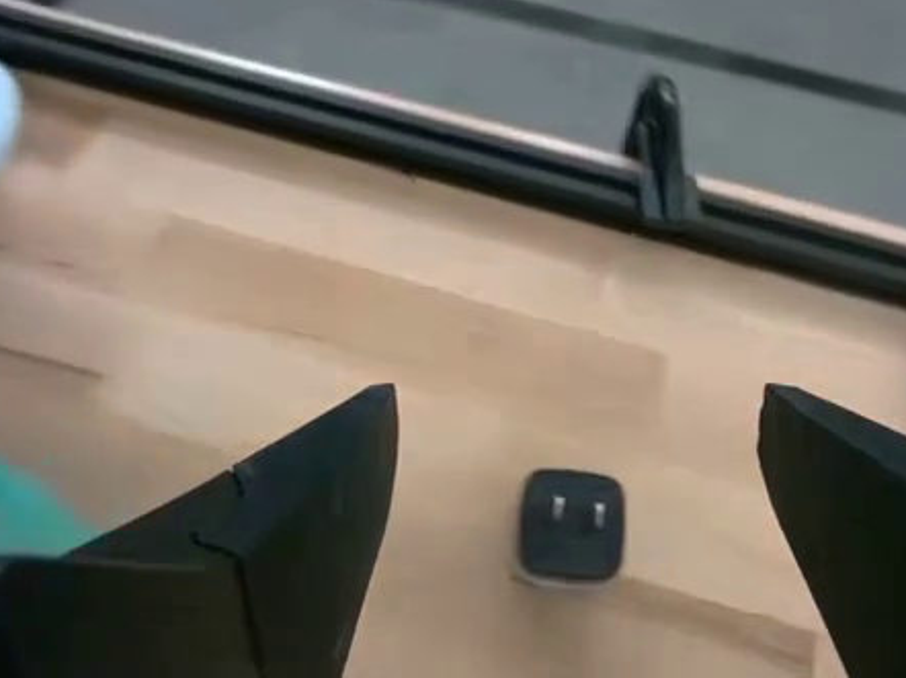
**Question:** Gripper aimed at the small dark plug block, within 3.1 cm? Answer yes or no.
**Answer:** No

**Question:** From the fingertips, how far forward (along the gripper axis) is the small dark plug block? Answer in a sentence.
**Answer:** The forward offset of the small dark plug block from the gripper's fingertips along the tool axis is 6.5 cm.

